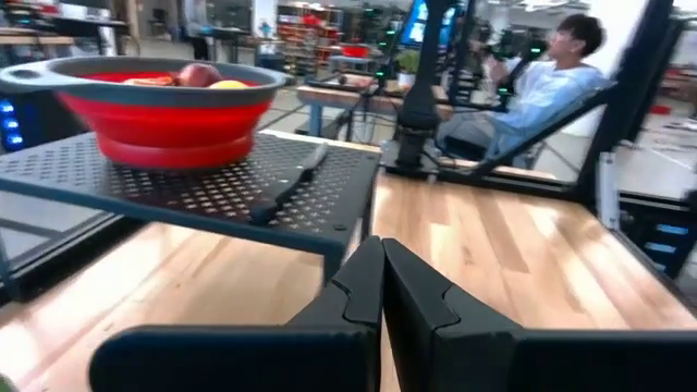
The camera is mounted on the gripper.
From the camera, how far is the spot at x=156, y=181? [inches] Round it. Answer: roughly 11 inches
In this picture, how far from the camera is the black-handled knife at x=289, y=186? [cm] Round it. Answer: roughly 28 centimeters
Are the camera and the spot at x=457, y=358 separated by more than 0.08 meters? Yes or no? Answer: no
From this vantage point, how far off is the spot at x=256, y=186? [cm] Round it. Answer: roughly 29 centimeters
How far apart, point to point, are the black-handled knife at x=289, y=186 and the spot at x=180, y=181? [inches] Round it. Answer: roughly 4 inches
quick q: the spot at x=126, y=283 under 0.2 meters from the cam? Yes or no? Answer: no
